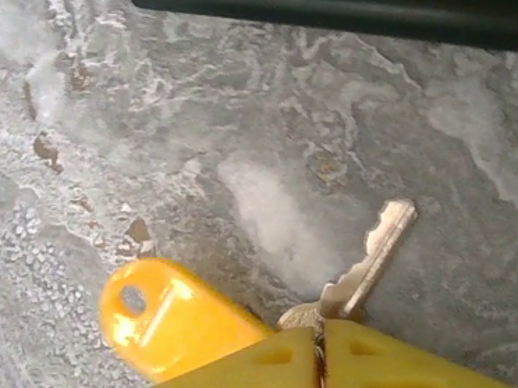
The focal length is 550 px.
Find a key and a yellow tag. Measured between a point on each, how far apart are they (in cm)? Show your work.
Key: pixel (372, 255), depth ~ 9.8 cm
Yellow tag: pixel (160, 316), depth ~ 10.5 cm
Difference across the image ~ 4.2 cm
Depth difference = 10.5 - 9.8 = 0.7 cm
Total distance = sqrt(difference across the image**2 + depth difference**2) = sqrt(4.2**2 + 0.7**2) = 4.3 cm
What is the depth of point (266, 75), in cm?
10.9
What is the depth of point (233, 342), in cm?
10.0
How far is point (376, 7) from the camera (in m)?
0.09
